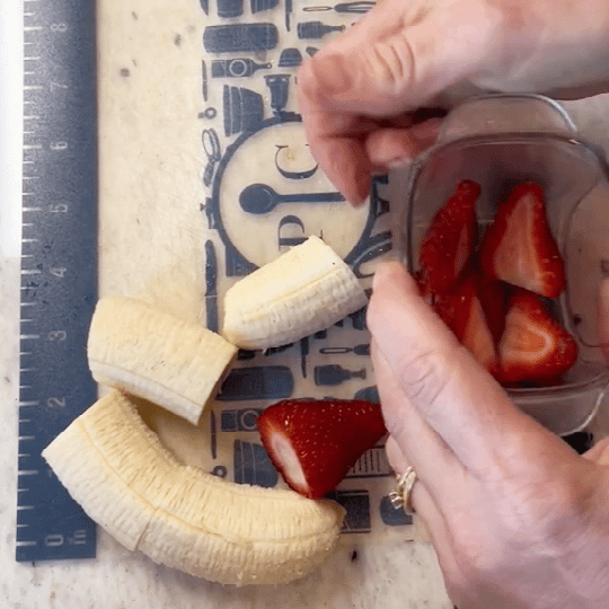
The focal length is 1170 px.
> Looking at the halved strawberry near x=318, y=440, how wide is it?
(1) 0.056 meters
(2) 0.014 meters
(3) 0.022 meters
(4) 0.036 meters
4
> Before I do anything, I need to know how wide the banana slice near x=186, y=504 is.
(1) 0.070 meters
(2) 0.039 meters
2
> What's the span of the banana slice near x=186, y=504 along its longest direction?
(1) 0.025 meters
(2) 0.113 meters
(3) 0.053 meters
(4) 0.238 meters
2
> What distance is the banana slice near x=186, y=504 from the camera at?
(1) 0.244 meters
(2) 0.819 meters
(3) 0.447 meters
3
